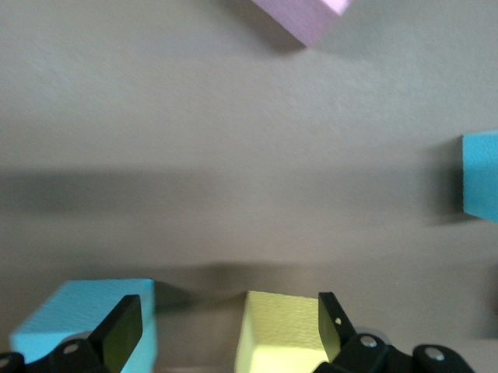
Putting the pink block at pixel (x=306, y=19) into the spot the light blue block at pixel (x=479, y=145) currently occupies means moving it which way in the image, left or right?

right

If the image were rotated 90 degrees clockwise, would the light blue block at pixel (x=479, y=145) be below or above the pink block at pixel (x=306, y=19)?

below

